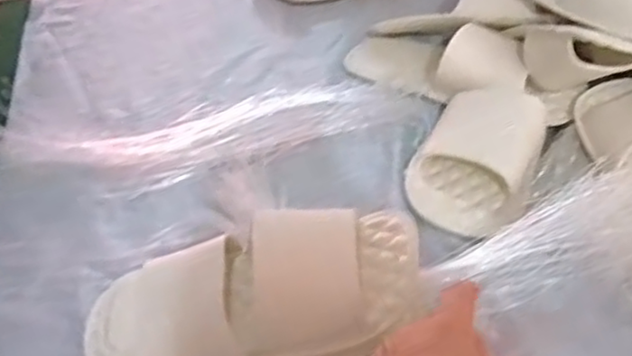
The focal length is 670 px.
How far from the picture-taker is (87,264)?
0.59 meters

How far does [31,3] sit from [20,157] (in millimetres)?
332

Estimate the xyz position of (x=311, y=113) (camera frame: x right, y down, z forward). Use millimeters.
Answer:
(-3, -67, 690)

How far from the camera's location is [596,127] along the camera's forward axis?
589mm

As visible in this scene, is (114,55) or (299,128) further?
(114,55)

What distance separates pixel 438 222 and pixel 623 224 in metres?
0.15

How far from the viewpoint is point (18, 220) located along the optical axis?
62.7cm

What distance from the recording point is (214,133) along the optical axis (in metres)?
0.69

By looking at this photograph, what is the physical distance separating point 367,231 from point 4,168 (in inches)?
14.75

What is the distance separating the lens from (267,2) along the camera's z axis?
86.6cm

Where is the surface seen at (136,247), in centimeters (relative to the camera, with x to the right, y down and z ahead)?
(-14.9, 5.8, 60.3)

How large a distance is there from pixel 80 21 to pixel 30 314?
0.46m

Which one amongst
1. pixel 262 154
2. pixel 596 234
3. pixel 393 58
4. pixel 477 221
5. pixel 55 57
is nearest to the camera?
pixel 596 234

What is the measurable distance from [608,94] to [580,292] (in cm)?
23.3

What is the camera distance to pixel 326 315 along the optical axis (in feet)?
1.53

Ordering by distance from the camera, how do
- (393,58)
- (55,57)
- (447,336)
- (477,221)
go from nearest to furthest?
(447,336), (477,221), (393,58), (55,57)

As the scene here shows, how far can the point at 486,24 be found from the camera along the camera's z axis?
2.238ft

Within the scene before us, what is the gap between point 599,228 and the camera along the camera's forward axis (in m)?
0.49

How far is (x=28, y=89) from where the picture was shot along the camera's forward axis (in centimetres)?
78.3

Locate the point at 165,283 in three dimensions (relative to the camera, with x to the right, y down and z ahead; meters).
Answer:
(-0.105, 0.074, 0.503)

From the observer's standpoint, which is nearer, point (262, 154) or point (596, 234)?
point (596, 234)

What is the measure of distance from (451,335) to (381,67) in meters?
0.45
